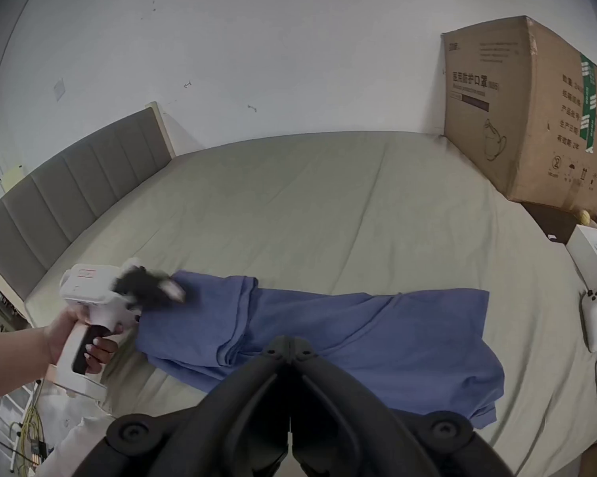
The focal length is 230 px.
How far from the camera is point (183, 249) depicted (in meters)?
0.436

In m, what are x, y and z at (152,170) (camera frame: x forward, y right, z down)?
(1.045, -0.803, -0.383)

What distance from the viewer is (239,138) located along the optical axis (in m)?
1.115

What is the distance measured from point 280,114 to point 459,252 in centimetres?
98.9

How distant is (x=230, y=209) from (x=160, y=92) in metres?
1.086

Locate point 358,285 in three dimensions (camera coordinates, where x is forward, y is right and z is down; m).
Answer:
(0.314, 0.086, 0.067)

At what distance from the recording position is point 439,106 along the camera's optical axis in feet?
2.638

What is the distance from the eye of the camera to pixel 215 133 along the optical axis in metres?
1.117

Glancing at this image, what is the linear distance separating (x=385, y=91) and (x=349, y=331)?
102.4cm

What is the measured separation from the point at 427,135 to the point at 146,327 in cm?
117.3

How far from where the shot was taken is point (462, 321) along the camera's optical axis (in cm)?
22.8

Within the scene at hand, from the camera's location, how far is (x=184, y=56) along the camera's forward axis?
0.823 metres

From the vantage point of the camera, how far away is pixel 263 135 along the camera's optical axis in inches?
42.79

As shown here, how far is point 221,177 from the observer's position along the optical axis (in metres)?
0.720

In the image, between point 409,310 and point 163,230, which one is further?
point 163,230

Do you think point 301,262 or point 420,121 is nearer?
point 301,262

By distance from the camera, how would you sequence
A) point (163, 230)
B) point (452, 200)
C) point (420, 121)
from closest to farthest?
point (452, 200) → point (163, 230) → point (420, 121)

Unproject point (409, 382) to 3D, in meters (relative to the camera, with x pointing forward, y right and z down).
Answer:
(0.190, 0.120, 0.152)

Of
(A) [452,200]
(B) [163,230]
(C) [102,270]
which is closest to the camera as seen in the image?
(C) [102,270]

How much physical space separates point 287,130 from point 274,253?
871 millimetres

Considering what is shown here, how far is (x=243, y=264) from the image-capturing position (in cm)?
37.7

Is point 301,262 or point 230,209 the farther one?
point 230,209

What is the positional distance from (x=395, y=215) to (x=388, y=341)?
270mm
